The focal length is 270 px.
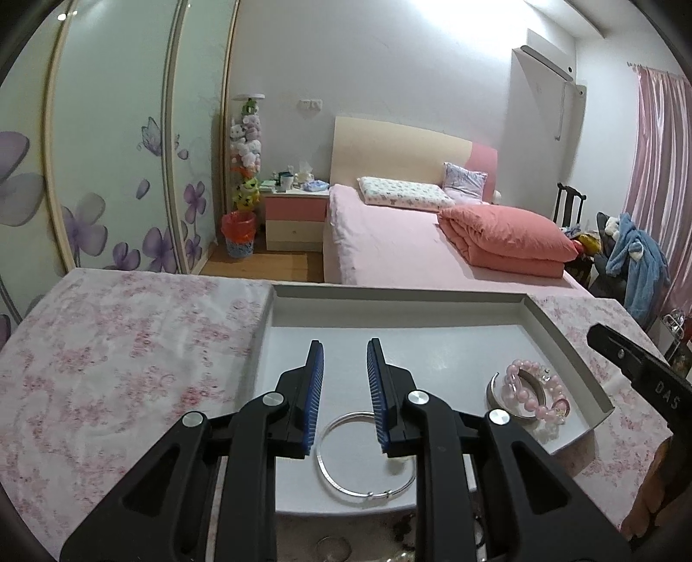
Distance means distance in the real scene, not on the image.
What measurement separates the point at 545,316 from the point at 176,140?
164.4cm

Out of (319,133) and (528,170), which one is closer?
(319,133)

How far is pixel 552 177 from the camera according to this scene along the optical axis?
2148 millimetres

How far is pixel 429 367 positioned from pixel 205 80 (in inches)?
78.03

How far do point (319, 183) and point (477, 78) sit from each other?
5.756 feet

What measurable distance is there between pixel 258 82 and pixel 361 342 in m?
2.19

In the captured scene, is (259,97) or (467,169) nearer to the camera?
(259,97)

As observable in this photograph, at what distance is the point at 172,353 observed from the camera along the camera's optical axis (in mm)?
208

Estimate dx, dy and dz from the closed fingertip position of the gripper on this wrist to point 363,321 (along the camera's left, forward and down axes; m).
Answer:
(-0.020, 0.146, 0.008)

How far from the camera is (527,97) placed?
1.70 meters

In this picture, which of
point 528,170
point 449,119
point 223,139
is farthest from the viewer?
point 528,170

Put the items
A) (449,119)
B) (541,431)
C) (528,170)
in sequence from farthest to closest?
1. (528,170)
2. (449,119)
3. (541,431)

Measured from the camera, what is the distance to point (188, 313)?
0.845 feet

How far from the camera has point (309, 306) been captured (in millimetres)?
272

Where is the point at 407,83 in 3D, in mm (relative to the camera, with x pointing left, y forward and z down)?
(-503, 1687, -1603)

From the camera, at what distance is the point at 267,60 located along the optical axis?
1488 mm

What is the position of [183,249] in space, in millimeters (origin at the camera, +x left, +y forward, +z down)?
(957, 1364, -187)

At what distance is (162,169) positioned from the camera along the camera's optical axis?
1.05m

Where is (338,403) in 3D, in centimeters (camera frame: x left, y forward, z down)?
(0.5, 19.4, 9.7)

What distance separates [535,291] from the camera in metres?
1.02

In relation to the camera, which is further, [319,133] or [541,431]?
[319,133]

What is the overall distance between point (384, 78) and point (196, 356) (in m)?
2.26

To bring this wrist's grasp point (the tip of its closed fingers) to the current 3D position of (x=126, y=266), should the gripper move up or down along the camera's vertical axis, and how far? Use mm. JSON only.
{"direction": "up", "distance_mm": 98}

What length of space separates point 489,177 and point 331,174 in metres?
1.43

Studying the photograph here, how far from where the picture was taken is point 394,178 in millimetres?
2030

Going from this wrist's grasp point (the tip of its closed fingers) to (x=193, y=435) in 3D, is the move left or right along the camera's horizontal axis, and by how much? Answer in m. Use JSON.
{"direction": "left", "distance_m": 0.042}

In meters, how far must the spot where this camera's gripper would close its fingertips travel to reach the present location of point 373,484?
0.10
